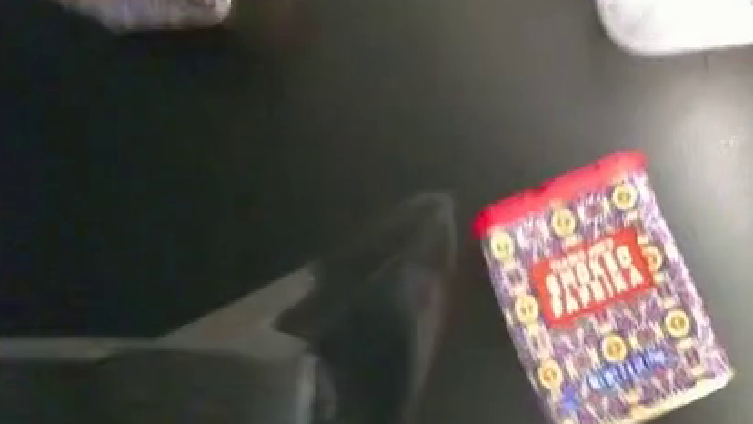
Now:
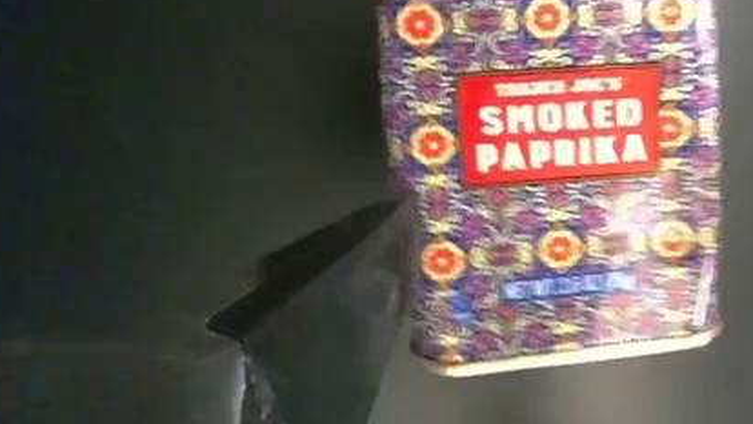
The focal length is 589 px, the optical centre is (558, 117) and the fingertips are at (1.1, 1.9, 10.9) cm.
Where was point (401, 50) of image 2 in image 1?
[497, 262]
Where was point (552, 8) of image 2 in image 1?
[564, 215]
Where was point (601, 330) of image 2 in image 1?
[654, 392]
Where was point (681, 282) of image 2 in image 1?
[691, 348]
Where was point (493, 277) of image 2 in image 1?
[581, 377]
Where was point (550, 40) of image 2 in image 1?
[569, 232]
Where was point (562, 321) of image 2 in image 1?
[629, 393]
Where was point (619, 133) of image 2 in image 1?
[623, 270]
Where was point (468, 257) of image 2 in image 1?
[563, 368]
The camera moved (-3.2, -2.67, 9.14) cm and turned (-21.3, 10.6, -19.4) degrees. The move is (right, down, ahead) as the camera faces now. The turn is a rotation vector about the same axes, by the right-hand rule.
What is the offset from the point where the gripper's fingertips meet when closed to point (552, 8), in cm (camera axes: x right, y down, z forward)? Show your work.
Same point in image 1: (564, 215)
Lens distortion: small
Corrected for the turn = (564, 215) rotated by (21.3, -10.6, 19.4) degrees = (458, -26)
Parallax in x = 458 − 552 = -94 px
Pixels from centre = 458 − 558 = -100 px
Depth = (focal length × move right − pixels from centre × move ahead) ÷ parallax = (589 × (-3.2) − (-100) × 9.14) ÷ (-94) = (-1884.8 − (-914)) ÷ (-94) = -970.8 ÷ (-94) = 10.3 cm
Right of the camera = (x − centre x) × depth ÷ focal length = (552 − 558) × 10.3 ÷ 589 = -0.1 cm
Down from the camera = (y − centre y) × depth ÷ focal length = (8 − 117) × 10.3 ÷ 589 = -1.9 cm
Offset = (right, down, depth) − fingertips = (-0.1, -1.9, 10.3) − (1.1, 1.9, 10.9) = (-1.2, -3.8, -0.6) cm
Would closing now pinch that exact spot? no
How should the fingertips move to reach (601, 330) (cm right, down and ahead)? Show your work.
Same point in image 1: (654, 392)
Lens distortion: small
Corrected for the turn = (654, 392) rotated by (21.3, -10.6, 19.4) degrees = (489, 155)
Parallax in y = 155 − 330 = -175 px
Pixels from centre = 155 − 117 = 38 px
Depth = (focal length × move down − pixels from centre × move ahead) ÷ parallax = (589 × (-2.67) − 38 × 9.14) ÷ (-175) = (-1572.63 − 347.32) ÷ (-175) = -1919.95 ÷ (-175) = 11.0 cm
Right of the camera = (x − centre x) × depth ÷ focal length = (601 − 558) × 11.0 ÷ 589 = 0.8 cm
Down from the camera = (y − centre y) × depth ÷ focal length = (330 − 117) × 11.0 ÷ 589 = 4.0 cm
Offset = (right, down, depth) − fingertips = (0.8, 4.0, 11.0) − (1.1, 1.9, 10.9) = (-0.3, 2.1, 0.1) cm
Would closing now pinch that exact spot? no
